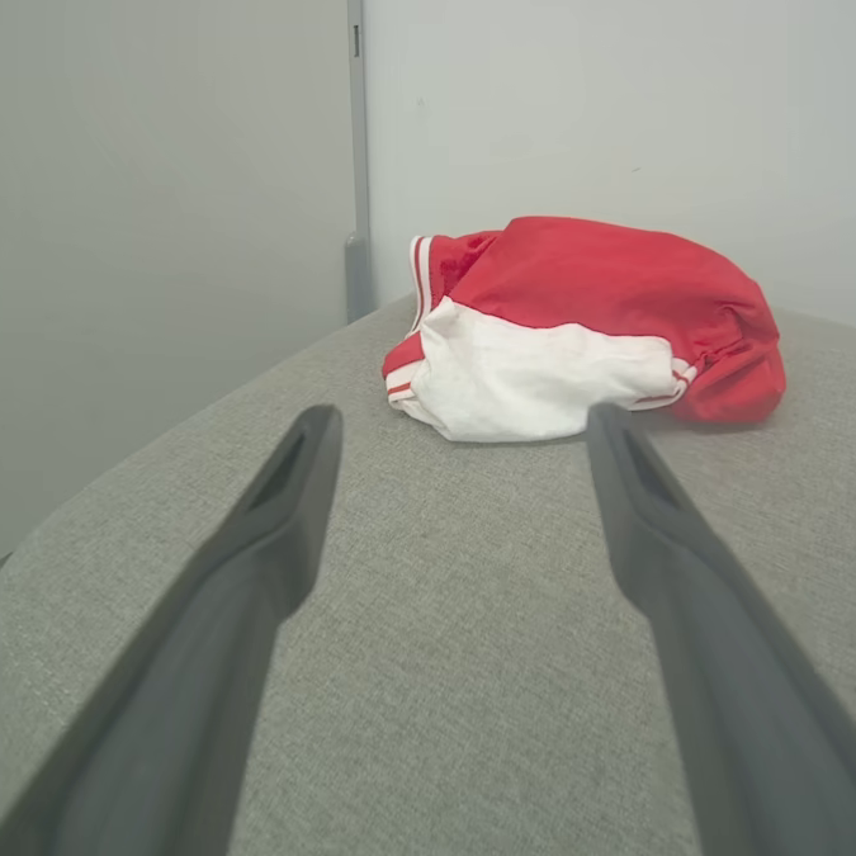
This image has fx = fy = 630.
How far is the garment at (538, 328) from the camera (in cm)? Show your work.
Real span ≈ 19.0 cm
Edges: (402, 340), (769, 308)
Span in pixels = √((769 - 402)² + (340 - 308)²) = 368 px
Distance = focal length × real span / span in pixels = 630 × 19.0 / 368 = 32.5 cm
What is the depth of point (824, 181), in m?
0.610
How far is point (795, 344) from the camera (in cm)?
41.9
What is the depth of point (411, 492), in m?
0.291
